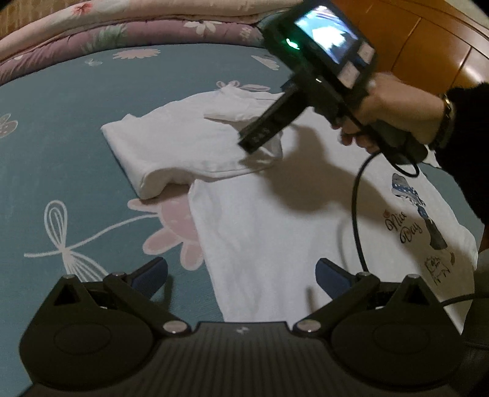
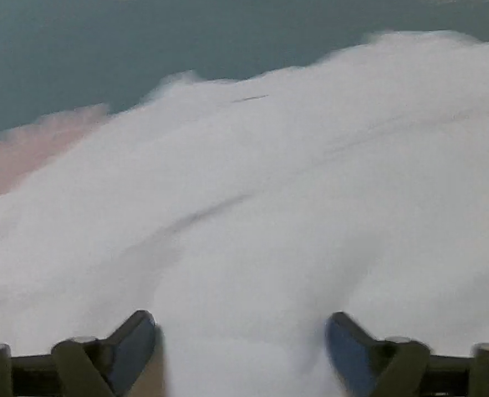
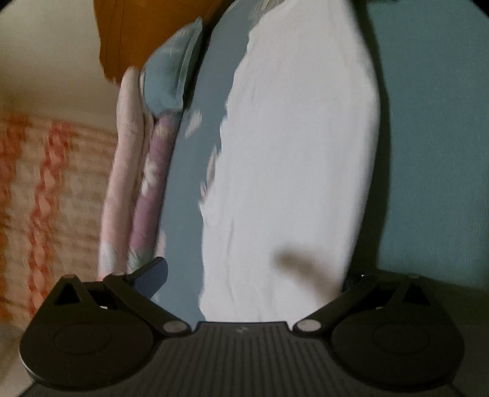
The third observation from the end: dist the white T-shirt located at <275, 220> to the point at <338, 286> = 102 mm
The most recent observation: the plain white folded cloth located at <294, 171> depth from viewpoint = 173 mm
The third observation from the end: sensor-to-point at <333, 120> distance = 150 mm
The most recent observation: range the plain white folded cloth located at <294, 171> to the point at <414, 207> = 101 mm
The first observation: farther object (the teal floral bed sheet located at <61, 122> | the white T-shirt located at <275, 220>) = The teal floral bed sheet
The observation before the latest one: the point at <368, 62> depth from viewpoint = 288 mm
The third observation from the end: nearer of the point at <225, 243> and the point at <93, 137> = The point at <225, 243>
